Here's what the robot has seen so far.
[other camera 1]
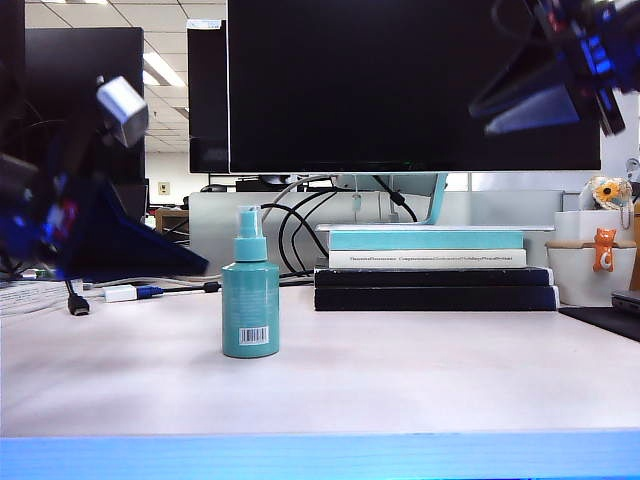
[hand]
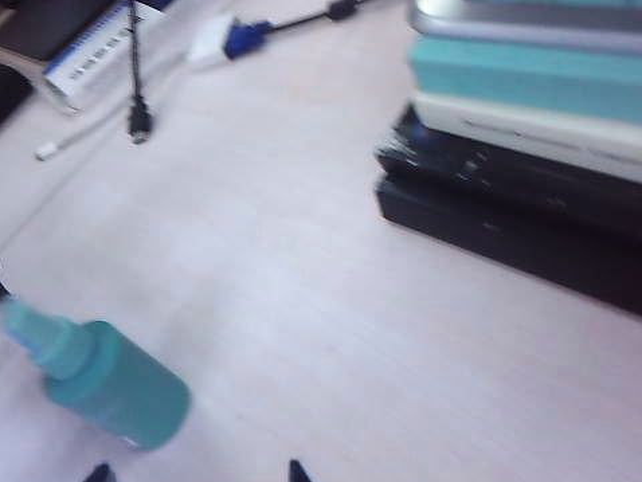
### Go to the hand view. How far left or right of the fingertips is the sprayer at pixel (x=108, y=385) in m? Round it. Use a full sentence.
The side-to-side move that centers the gripper on the sprayer at pixel (x=108, y=385) is 0.07 meters left.

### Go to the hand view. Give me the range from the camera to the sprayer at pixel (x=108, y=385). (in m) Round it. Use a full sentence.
The sprayer at pixel (x=108, y=385) sits 0.29 meters from the camera.

